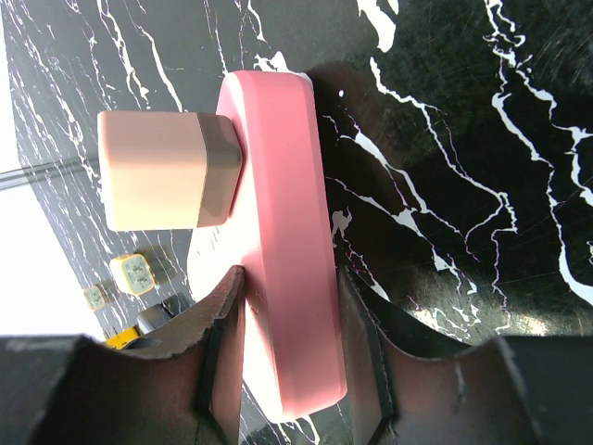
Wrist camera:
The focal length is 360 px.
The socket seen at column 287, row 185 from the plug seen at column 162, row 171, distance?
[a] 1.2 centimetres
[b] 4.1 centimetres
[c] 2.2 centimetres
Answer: b
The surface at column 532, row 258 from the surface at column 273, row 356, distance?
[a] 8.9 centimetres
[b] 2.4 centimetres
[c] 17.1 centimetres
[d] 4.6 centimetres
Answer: a
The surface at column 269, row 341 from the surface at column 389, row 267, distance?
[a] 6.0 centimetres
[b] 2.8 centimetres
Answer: a
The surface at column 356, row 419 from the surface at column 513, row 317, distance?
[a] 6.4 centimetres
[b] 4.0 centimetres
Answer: a
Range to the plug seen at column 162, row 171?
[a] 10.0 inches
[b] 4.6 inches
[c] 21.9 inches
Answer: b
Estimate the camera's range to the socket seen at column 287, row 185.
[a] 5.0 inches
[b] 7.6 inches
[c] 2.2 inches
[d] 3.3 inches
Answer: a
